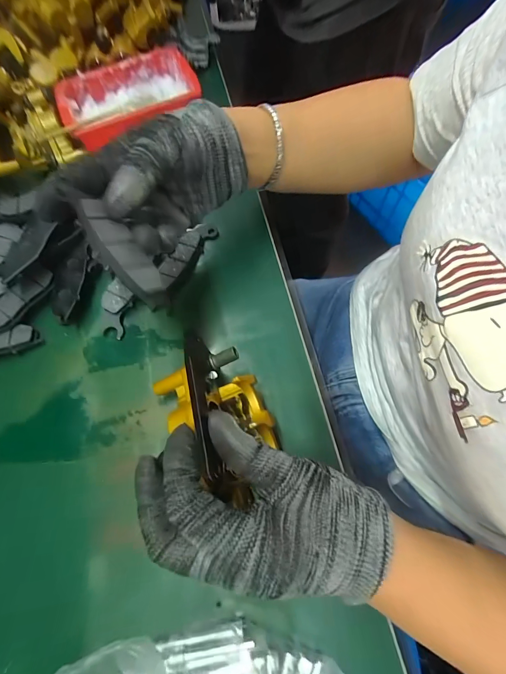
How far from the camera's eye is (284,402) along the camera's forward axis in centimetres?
26.0

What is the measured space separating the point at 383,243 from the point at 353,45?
1.516 ft

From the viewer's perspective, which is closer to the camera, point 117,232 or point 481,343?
point 481,343

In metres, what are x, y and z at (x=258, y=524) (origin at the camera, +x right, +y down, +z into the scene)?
(0.003, 0.094, 0.156)

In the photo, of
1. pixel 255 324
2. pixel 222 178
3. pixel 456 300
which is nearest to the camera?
pixel 456 300

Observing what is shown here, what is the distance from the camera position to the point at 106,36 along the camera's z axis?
1.168ft

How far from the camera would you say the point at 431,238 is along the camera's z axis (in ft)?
0.629

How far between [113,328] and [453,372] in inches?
10.53

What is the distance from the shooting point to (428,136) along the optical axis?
27.0cm

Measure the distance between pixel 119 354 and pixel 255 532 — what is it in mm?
193

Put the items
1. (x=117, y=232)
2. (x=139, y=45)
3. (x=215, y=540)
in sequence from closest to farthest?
(x=215, y=540), (x=117, y=232), (x=139, y=45)

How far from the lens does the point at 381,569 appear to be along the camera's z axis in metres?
0.156

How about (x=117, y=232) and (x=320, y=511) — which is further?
(x=117, y=232)

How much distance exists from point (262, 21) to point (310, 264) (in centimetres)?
46.2

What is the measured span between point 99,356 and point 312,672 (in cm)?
27.2

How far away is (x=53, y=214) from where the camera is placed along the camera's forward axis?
0.195 meters

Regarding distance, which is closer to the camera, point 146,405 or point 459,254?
point 459,254

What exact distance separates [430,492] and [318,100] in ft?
1.183

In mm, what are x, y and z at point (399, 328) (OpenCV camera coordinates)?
(123, -7, 260)

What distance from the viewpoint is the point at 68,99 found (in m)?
0.333

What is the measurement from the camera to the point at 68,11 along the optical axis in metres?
0.357

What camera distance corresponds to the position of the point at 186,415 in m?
0.213

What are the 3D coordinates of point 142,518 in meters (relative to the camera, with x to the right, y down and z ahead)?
(-0.062, 0.102, 0.173)
